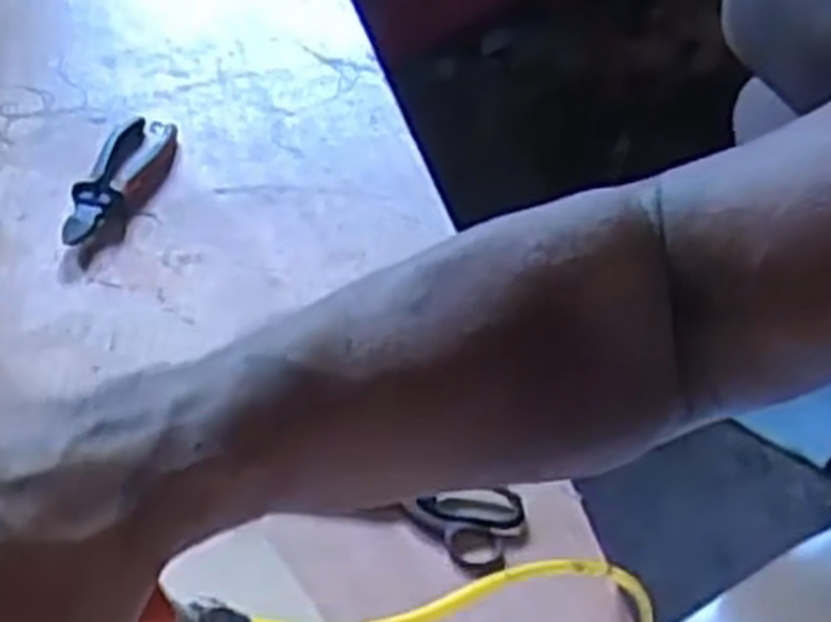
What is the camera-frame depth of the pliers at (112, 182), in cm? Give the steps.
Edges: (164, 122), (69, 247)
Physical size across the line of sight ≈ 13.9 cm
Apparent size = √((164 - 69)² + (247 - 122)²) = 157 px
Focal length ≈ 1140 px
Distance = focal length × physical size / apparent size = 1140 × 13.9 / 157 = 100.9 cm
